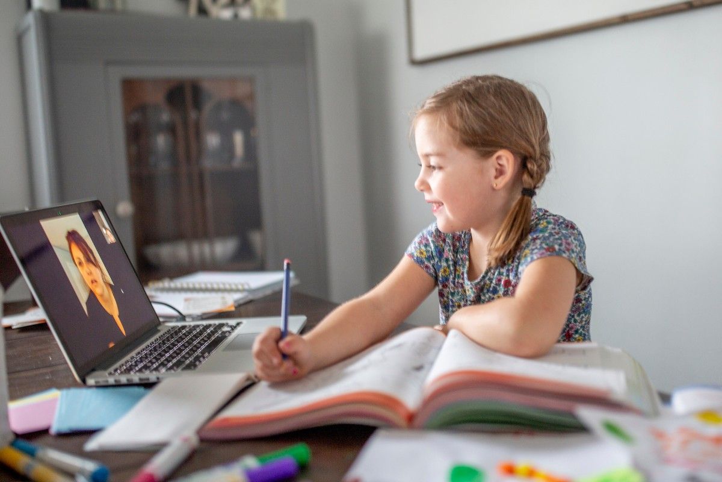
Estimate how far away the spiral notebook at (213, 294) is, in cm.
155.7
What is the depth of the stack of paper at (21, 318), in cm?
140.5
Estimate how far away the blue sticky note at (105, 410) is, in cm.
80.0
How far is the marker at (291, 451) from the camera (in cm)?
62.4
